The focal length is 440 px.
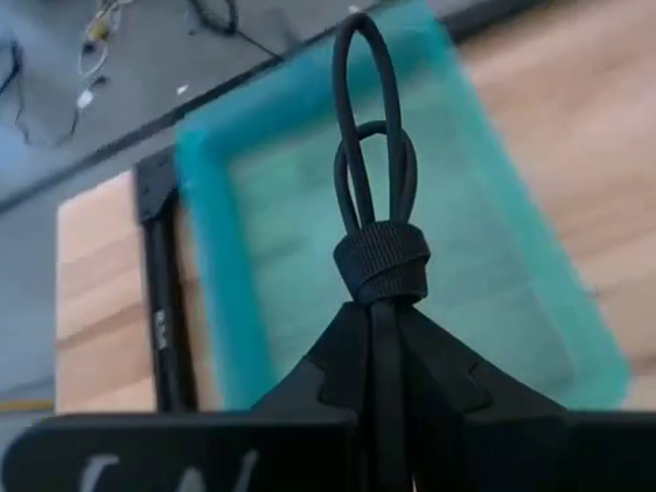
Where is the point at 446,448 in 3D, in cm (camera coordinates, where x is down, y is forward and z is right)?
(3.0, 6.5, 1.8)

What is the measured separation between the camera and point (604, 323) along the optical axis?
9.24 inches

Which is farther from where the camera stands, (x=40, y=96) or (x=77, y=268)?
(x=40, y=96)

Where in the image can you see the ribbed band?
[381,263]

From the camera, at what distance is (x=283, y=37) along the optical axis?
5.456ft

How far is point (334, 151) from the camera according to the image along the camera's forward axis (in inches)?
13.27

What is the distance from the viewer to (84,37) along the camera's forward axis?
2181mm

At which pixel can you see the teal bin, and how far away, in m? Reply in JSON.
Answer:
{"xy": [297, 205], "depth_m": 0.335}

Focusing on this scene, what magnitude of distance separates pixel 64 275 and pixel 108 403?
133 mm

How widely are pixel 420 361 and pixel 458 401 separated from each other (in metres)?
0.015

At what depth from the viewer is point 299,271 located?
31.6cm

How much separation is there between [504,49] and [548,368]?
220 millimetres

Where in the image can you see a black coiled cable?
[376, 205]

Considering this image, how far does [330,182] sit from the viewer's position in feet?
1.084

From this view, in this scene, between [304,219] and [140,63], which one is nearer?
[304,219]

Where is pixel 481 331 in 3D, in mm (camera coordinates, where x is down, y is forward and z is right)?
(50, 258, 91)

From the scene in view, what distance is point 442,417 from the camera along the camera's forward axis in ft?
0.217

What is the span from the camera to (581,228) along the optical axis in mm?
254

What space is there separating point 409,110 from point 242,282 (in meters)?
0.172

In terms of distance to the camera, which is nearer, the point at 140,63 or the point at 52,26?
the point at 140,63
